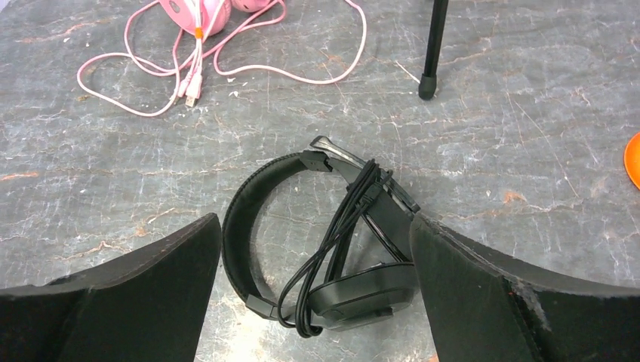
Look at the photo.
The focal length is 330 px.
Suppose the picture is shown in a mirror. Does the pink ear cup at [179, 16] then appear on the right?
Answer: Yes.
In a top-bottom mirrored copy of this photo, which side shows the pink ear cup, right or left?
Answer: Left.
By the rule that equal-sized things look smaller with distance, which of two equal-sized objects at these positions would seem largest, the pink ear cup or the black headphones?
Answer: The black headphones.
